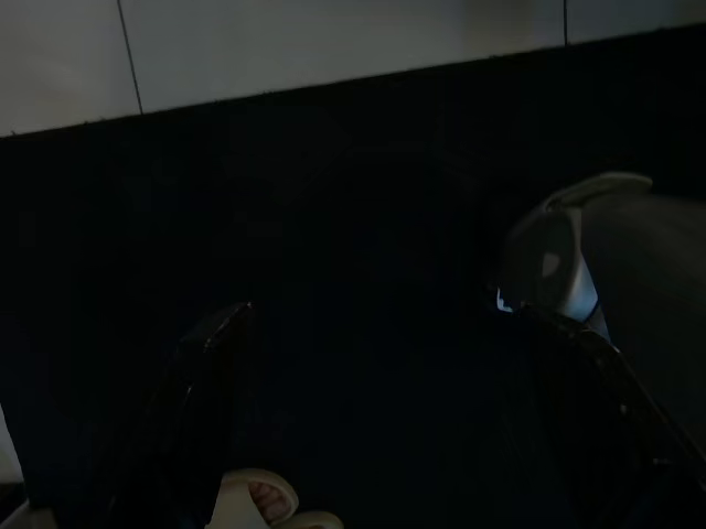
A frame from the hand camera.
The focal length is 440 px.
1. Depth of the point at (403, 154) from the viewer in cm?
52 cm
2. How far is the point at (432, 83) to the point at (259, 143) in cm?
22 cm
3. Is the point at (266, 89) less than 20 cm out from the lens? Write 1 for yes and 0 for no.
0
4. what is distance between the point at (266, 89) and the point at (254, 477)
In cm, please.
48 cm
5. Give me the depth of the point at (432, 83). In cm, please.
51 cm
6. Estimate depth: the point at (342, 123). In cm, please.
52 cm
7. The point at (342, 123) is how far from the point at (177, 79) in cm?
20 cm
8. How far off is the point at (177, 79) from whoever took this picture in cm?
52 cm
